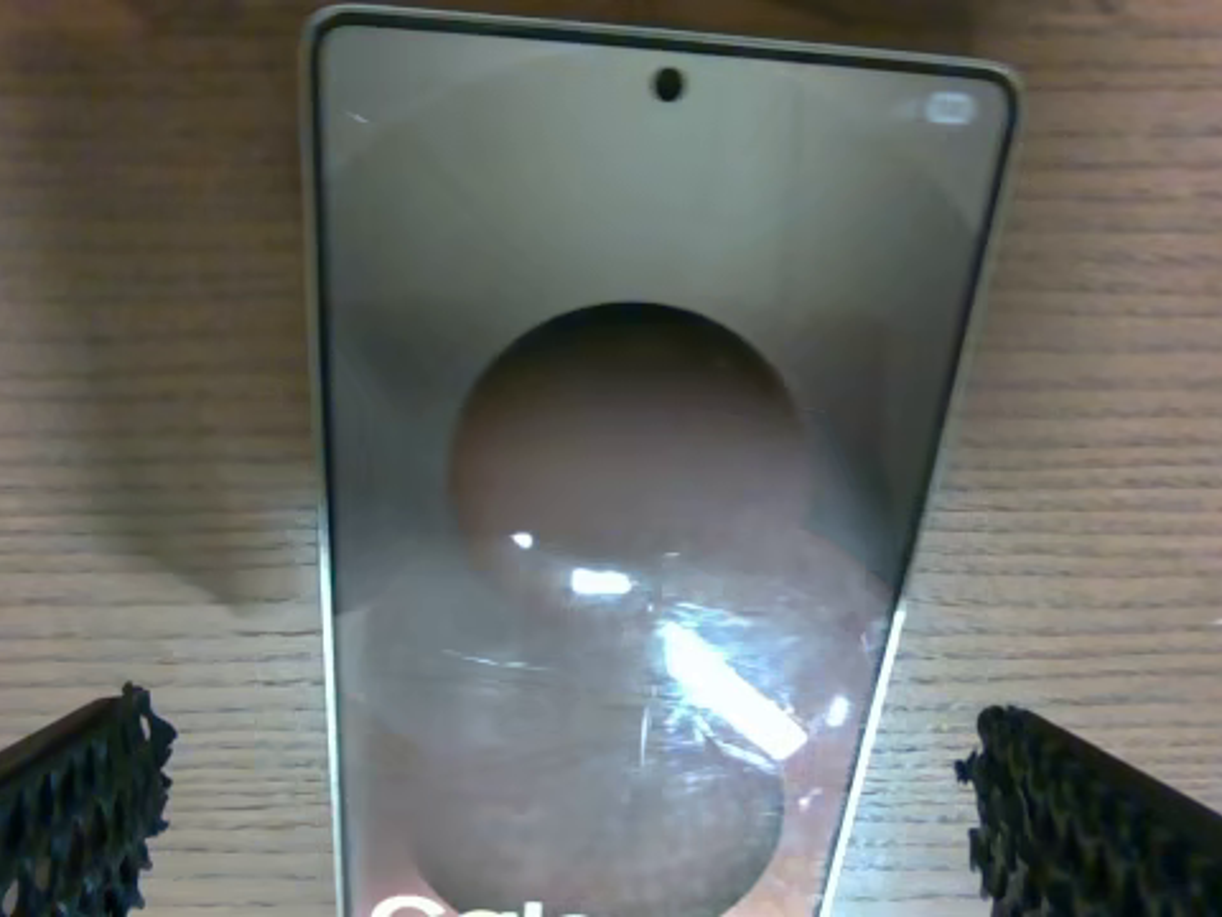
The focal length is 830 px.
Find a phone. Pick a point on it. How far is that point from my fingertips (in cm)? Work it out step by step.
Where the fingertips would meet: pixel (578, 753), depth ≈ 9.5 cm
Phone: pixel (650, 225), depth ≈ 9.4 cm
Ahead = object depth − fingertip depth = 9.4 − 9.5 = -0.1 cm
Right of the fingertips ≈ 0.8 cm
Down from the fingertips ≈ -6.0 cm
Straight-line distance = √(ahead² + right² + down²) = √((-0.1)² + 0.8² + (-6.0)²) = 6.1 cm
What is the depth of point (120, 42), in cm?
9.2
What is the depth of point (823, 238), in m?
0.096
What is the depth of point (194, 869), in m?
0.135
